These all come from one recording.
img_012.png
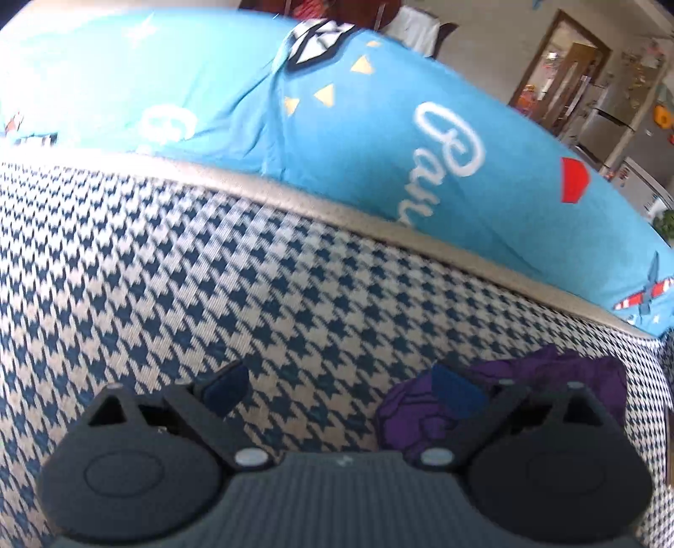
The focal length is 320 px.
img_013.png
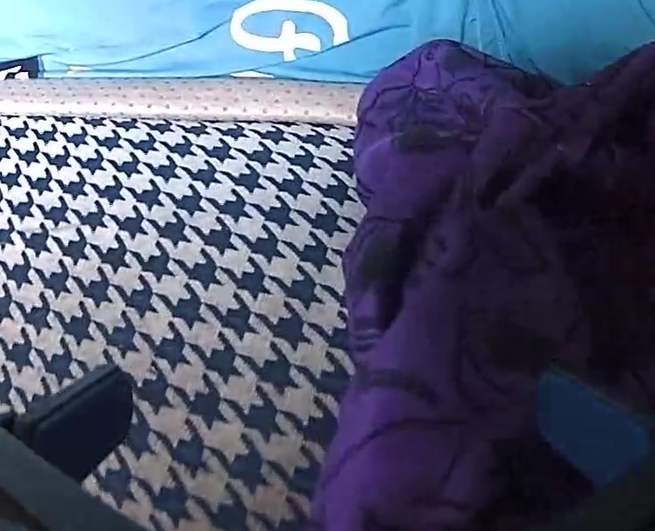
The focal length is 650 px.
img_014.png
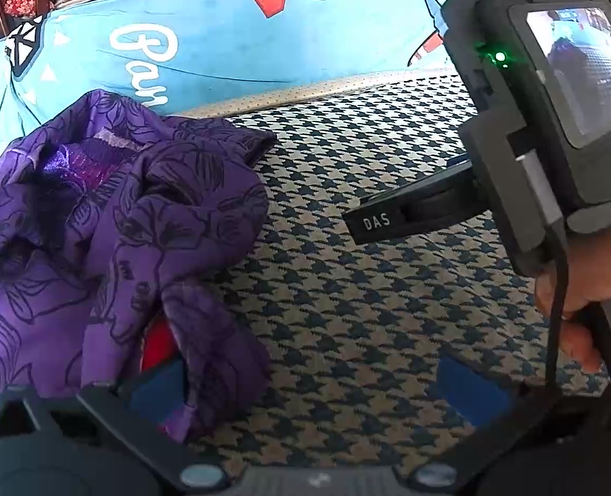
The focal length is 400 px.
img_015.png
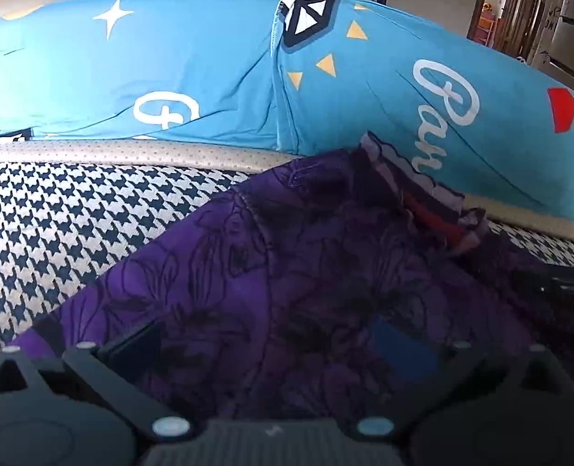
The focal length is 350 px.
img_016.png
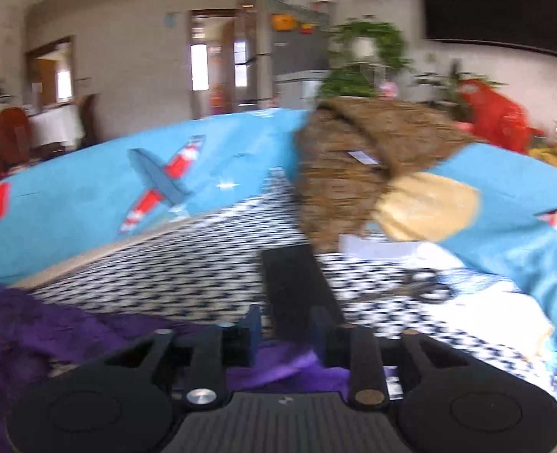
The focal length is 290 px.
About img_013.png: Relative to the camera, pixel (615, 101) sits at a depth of 25.6 cm.
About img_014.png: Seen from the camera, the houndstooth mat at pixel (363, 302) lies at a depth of 29.4 cm.
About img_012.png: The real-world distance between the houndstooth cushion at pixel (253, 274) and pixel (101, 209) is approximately 17.8 cm.
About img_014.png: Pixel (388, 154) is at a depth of 42.9 cm.
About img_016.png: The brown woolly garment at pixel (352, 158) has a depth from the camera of 32.9 cm.
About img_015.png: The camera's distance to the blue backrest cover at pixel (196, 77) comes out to 31.4 cm.
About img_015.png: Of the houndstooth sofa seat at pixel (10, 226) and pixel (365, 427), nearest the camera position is pixel (365, 427).
